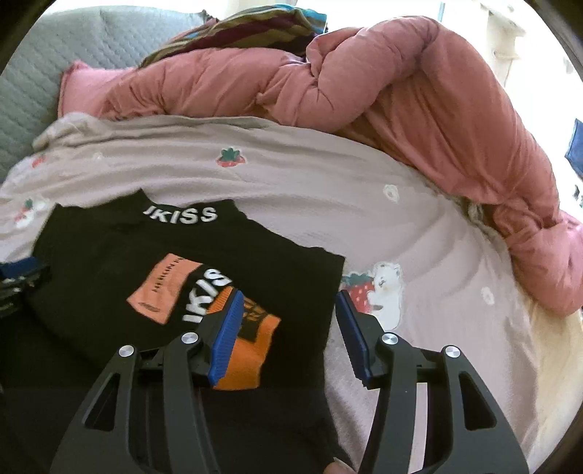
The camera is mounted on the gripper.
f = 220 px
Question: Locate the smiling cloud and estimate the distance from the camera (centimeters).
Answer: smiling cloud not found

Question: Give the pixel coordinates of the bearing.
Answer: not visible

